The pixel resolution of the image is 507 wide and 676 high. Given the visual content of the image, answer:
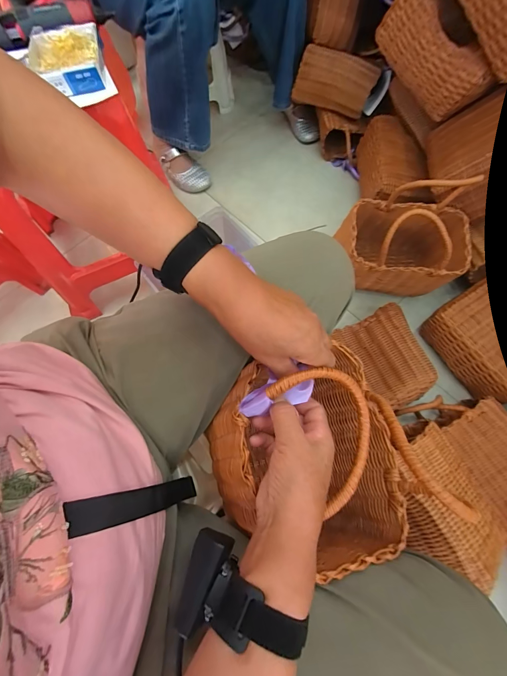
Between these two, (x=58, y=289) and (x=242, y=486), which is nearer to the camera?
(x=242, y=486)

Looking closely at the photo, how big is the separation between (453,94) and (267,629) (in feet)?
3.236

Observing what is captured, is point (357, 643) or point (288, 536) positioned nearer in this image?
point (288, 536)

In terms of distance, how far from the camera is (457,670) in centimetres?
25.4

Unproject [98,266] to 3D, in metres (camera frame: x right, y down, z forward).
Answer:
(-0.359, -0.166, 0.712)

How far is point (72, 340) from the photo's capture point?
14.17 inches

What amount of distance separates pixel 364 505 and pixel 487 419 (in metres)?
0.377

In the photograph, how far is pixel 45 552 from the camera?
0.619 ft

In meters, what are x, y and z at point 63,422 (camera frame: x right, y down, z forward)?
(-0.166, 0.074, 0.269)

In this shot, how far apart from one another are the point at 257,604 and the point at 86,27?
752 mm

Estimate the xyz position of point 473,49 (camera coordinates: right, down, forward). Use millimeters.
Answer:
(462, -606, 644)

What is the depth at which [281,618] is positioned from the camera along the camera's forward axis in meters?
0.211

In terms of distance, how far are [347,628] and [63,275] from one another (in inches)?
30.87

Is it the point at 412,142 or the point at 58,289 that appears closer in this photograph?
the point at 58,289

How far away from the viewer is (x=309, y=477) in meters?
0.260

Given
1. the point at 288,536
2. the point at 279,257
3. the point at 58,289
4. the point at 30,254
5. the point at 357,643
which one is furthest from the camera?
the point at 58,289

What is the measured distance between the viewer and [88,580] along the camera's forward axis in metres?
0.220

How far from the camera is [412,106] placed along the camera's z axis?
0.804 m

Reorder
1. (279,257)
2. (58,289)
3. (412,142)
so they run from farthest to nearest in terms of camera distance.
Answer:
(412,142)
(58,289)
(279,257)

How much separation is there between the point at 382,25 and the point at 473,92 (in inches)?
9.95

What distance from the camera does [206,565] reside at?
260 millimetres

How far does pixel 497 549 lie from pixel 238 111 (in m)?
1.384

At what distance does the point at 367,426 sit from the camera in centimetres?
32.2
